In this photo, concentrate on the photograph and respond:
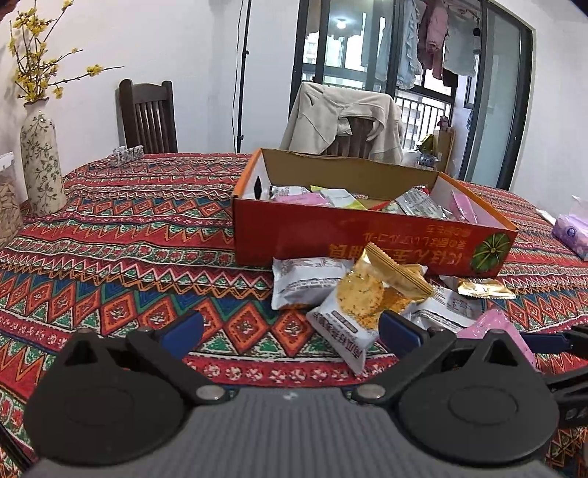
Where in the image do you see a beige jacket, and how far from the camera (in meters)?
(342, 121), 1.135 meters

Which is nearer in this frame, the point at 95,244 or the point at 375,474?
the point at 375,474

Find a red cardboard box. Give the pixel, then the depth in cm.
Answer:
(367, 235), 24.5 cm

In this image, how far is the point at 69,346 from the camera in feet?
0.21

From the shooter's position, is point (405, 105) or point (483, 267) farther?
point (405, 105)

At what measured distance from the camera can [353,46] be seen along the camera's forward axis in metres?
1.69

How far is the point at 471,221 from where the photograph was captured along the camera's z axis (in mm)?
266

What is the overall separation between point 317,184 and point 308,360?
0.33 m

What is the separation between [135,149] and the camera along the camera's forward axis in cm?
58.4

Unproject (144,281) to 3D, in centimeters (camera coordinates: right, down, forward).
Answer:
(-13.7, 3.4, 22.9)

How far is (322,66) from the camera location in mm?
1679

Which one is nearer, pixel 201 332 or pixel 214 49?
pixel 201 332

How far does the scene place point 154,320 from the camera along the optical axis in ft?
0.62

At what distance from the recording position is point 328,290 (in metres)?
0.21

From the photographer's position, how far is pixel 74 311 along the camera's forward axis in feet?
0.59

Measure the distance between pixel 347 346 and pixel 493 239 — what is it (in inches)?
8.49

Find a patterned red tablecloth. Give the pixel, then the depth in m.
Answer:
[128, 257], 0.250 m

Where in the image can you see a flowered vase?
[40, 165]

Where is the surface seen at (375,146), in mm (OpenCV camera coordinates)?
(380, -446, 1158)

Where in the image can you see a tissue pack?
(573,232)

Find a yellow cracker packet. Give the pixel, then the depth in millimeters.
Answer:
(371, 293), 188 millimeters

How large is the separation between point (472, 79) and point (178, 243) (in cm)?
403.9

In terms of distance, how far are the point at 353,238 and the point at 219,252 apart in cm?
13.7
